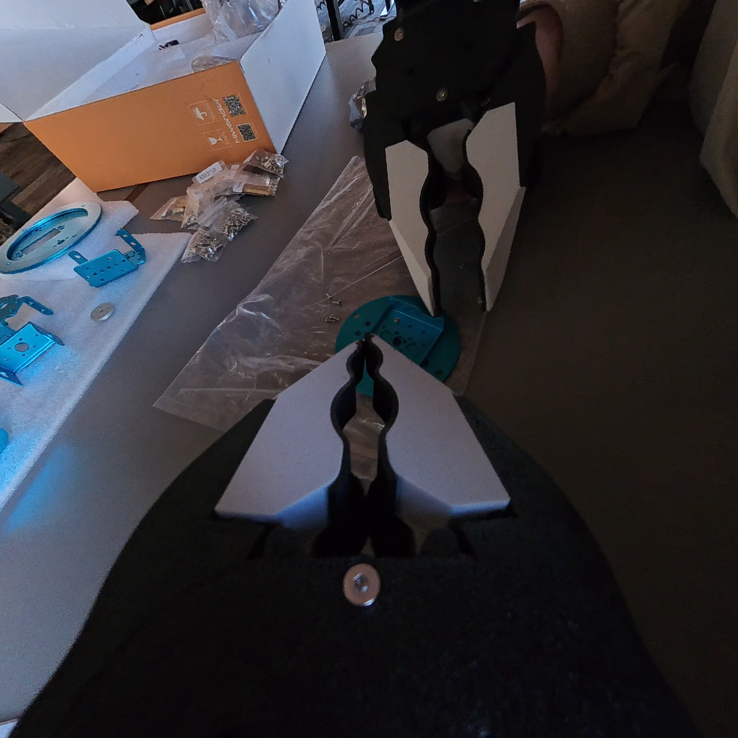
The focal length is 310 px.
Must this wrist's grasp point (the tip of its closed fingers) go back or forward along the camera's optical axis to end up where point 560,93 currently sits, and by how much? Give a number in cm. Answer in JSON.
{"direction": "forward", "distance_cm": 9.0}

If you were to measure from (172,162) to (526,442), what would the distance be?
19.21 inches

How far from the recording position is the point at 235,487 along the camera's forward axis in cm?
6.9

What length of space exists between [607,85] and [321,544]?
15.18 inches

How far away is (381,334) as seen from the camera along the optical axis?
0.672 feet

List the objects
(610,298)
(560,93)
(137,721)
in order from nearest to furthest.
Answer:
(137,721) < (610,298) < (560,93)

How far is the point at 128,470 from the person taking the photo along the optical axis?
7.80 inches

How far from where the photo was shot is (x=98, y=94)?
0.429m

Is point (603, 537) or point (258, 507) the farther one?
point (603, 537)

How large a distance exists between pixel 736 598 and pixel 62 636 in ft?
0.985

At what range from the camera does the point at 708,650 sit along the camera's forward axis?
11.2cm

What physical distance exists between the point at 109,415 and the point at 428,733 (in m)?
0.270

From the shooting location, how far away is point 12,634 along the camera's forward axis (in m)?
0.162

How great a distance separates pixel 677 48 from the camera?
0.245 meters

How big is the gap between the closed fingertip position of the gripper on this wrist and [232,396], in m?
0.103

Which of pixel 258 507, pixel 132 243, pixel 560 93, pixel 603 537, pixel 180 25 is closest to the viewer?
pixel 258 507

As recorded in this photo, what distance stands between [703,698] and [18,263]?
22.05 inches

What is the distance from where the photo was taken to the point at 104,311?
0.896 ft

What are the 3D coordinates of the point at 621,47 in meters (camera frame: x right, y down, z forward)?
(0.184, -0.234, 0.226)

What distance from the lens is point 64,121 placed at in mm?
352

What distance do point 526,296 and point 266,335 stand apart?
0.591 ft

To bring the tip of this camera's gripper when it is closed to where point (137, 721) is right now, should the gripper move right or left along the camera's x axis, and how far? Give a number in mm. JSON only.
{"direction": "left", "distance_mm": 28}

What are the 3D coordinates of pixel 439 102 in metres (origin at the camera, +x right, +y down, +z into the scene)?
(0.038, -0.142, 0.164)

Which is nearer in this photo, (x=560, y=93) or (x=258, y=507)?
(x=258, y=507)

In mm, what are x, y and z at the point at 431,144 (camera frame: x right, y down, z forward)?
(39, -140, 193)

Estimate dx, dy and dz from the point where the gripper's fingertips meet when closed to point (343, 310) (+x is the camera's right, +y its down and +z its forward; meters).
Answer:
(-0.019, -0.029, 0.076)

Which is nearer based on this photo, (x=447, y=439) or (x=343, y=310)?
(x=447, y=439)
